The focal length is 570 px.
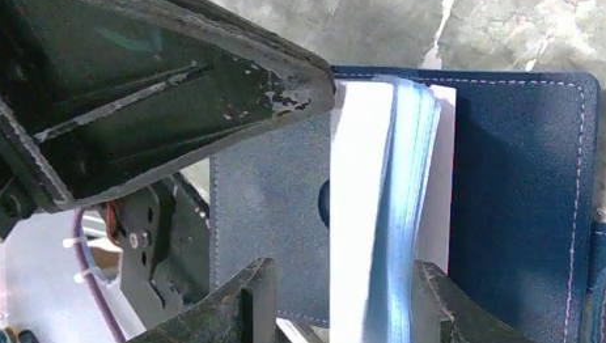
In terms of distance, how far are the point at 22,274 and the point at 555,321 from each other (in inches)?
26.28

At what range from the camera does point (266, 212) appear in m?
0.20

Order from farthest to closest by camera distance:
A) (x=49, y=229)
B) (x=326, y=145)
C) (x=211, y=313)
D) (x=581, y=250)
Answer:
(x=49, y=229), (x=326, y=145), (x=581, y=250), (x=211, y=313)

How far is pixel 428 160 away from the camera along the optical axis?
0.486ft

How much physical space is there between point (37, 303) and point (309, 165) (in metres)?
0.57

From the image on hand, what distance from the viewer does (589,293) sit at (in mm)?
145

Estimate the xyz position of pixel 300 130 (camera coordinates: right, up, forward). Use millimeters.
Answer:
(0, 13, 186)

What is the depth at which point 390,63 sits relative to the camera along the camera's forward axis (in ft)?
0.67

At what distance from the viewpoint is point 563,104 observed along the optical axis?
0.479 feet

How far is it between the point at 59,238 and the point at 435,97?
48.8cm

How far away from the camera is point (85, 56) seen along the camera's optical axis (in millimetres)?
159

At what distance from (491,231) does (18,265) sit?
2.175 ft

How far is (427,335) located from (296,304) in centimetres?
8.8

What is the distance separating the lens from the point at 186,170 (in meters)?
0.34

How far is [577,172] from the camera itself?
144 mm

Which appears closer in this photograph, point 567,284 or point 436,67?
point 567,284

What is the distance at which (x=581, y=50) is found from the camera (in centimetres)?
14.9

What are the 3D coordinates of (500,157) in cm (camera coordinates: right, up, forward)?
(5.6, 0.4, 15.7)

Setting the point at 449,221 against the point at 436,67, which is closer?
the point at 449,221

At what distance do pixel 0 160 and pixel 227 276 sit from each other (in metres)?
0.08

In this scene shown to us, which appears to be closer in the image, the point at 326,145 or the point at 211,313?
the point at 211,313

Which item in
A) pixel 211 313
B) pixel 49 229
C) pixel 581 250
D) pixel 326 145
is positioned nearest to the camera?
pixel 211 313

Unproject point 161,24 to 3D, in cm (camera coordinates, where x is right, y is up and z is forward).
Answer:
(-3.5, 3.7, 15.0)
